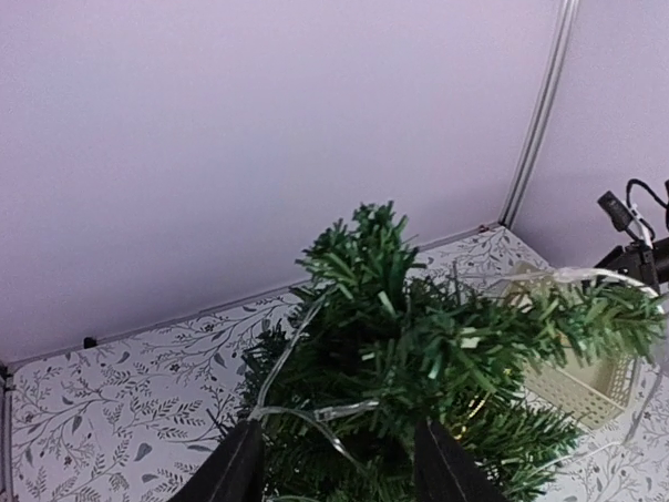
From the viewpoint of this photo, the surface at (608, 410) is 43 centimetres away.
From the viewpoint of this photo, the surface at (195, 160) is 47 centimetres away.
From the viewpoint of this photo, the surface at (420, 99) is 59 centimetres away.
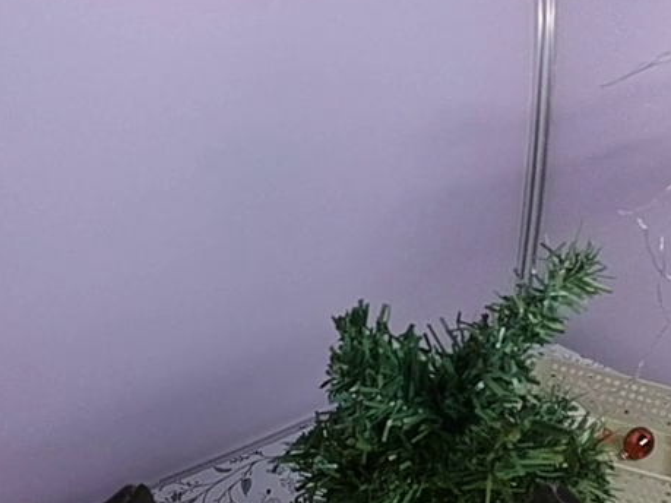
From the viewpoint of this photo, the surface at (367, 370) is 20 centimetres away.
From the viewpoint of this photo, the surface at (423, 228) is 78 centimetres away.
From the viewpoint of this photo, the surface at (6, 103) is 40 centimetres away.
